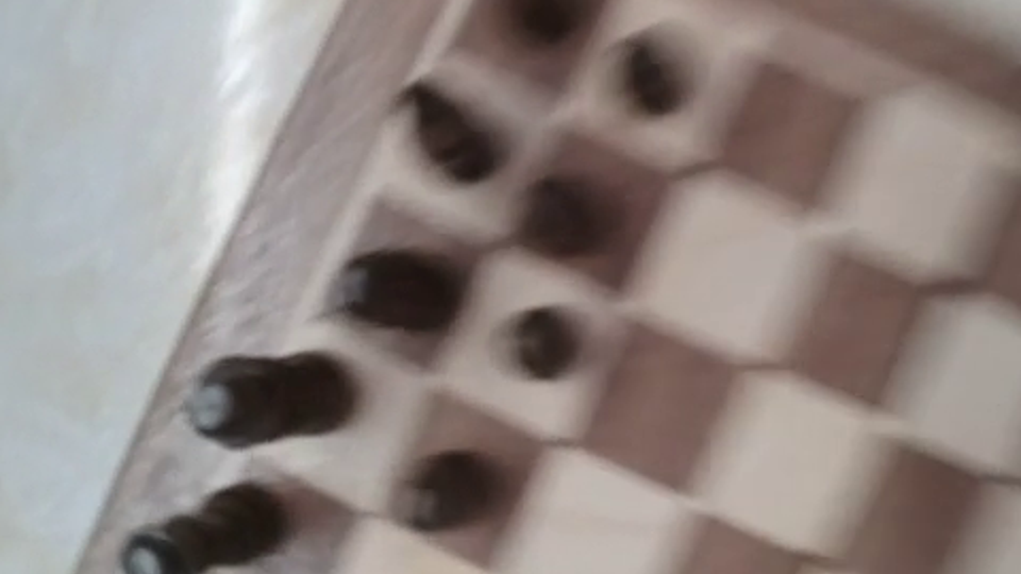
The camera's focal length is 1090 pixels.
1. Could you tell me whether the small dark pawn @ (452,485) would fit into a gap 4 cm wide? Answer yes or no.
yes
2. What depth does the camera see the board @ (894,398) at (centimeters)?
Close to 21.0 cm.
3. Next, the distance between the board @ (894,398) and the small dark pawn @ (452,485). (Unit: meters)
Somewhere around 0.090 m.
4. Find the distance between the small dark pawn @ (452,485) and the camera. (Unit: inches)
Somewhere near 8.2 in.
